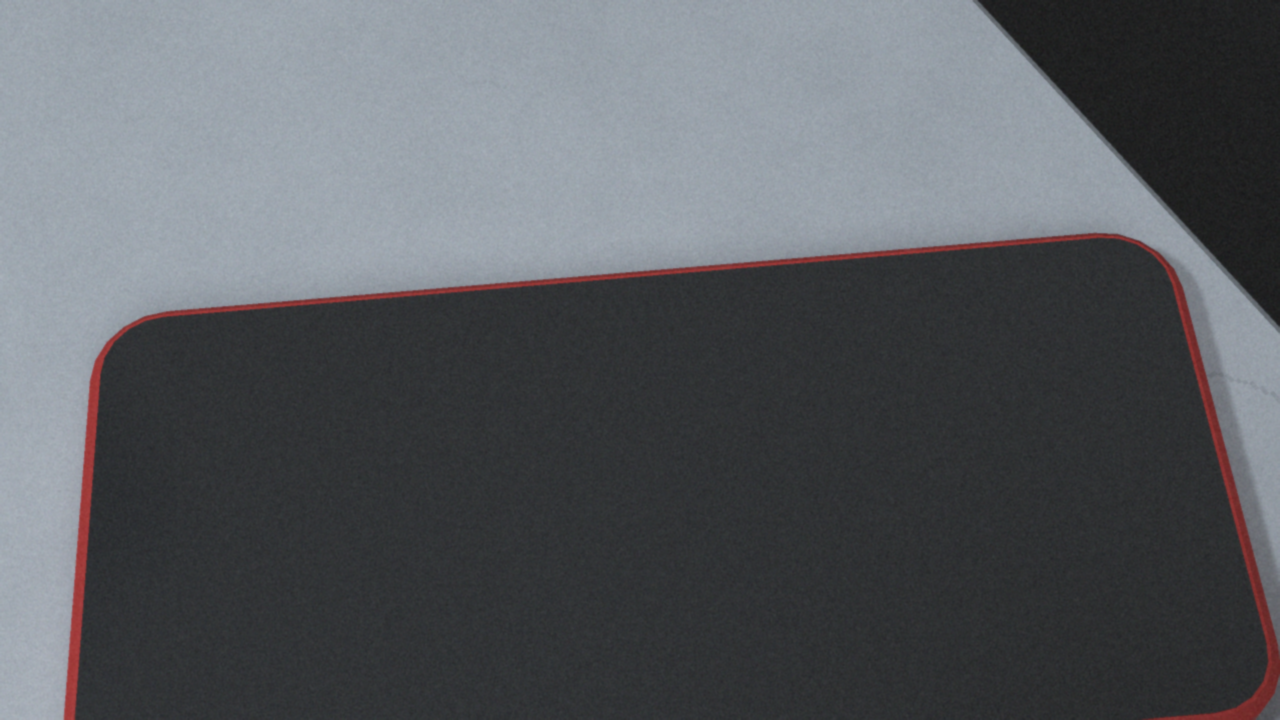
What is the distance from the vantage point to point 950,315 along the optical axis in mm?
269

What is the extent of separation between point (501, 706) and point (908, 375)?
0.074 meters

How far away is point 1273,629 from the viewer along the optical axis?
245 mm

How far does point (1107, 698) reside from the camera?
0.785 ft

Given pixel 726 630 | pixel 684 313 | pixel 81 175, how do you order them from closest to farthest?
1. pixel 726 630
2. pixel 684 313
3. pixel 81 175

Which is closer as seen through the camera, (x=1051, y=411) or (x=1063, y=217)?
(x=1051, y=411)

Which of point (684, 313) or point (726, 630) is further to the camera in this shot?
point (684, 313)

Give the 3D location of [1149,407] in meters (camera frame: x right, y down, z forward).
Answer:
(0.071, 0.007, 0.260)

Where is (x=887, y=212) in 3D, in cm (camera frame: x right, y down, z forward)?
(3.8, -2.3, 28.8)

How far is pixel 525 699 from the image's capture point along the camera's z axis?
242 mm

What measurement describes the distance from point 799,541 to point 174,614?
8.5 centimetres

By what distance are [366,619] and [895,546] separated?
72 mm

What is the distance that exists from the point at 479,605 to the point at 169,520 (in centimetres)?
4.5

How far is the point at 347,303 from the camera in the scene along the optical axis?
27.3 centimetres

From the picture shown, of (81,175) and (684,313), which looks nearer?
(684,313)

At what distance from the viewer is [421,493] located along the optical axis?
0.257 meters

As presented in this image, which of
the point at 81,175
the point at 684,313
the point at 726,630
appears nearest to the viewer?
the point at 726,630

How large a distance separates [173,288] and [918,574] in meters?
0.121

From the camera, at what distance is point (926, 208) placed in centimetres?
28.8

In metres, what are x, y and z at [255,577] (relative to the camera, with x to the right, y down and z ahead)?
(-0.052, 0.029, 0.252)

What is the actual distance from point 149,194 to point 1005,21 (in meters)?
0.801

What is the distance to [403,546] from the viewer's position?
25.3 centimetres

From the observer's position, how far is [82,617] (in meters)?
0.249
